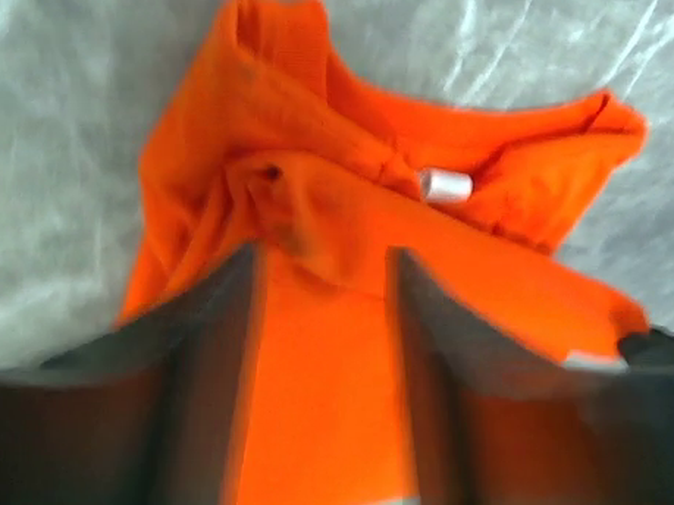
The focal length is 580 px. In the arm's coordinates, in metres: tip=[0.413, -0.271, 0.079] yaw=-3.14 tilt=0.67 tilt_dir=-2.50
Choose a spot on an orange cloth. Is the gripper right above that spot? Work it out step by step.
Orange cloth: at (276, 149)
Where the gripper would land: (277, 209)
Error right in the image ≈ 0.004 m
Error up in the image ≈ 0.015 m
Image right, in the arm's axes = (cos(yaw), sin(yaw)) = (cos(-3.14), sin(-3.14)) = (-1.000, -0.002)
Image up, in the arm's axes = (-sin(yaw), cos(yaw)) = (0.002, -1.000)
Move = error right * image right + error up * image up = 0.004 * (-1.000, -0.002) + 0.015 * (0.002, -1.000) = (-0.004, -0.015) m
Target = tip + move = (0.413, -0.271) + (-0.004, -0.015) = (0.409, -0.286) m
Distance to move = sqrt((-0.004)^2 + (-0.015)^2) = 0.016 m
Lined up (within 0.02 m)? 0.016 < 0.02, so yes
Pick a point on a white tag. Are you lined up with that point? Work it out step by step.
White tag: at (442, 185)
Where the gripper would land: (277, 209)
Error right in the image ≈ 0.077 m
Error up in the image ≈ -0.020 m, after correcting for the viewing angle (in raw pixels, the point is above the landing spot)
Image right, in the arm's axes = (cos(yaw), sin(yaw)) = (cos(-3.14), sin(-3.14)) = (-1.000, -0.002)
Image up, in the arm's axes = (-sin(yaw), cos(yaw)) = (0.002, -1.000)
Move = error right * image right + error up * image up = 0.077 * (-1.000, -0.002) + (-0.020) * (0.002, -1.000) = (-0.077, 0.020) m
Target = tip + move = (0.413, -0.271) + (-0.077, 0.020) = (0.336, -0.251) m
Distance to move = sqrt((-0.077)^2 + 0.020^2) = 0.080 m
Lined up (within 0.02 m)? 0.080 >= 0.02, so no
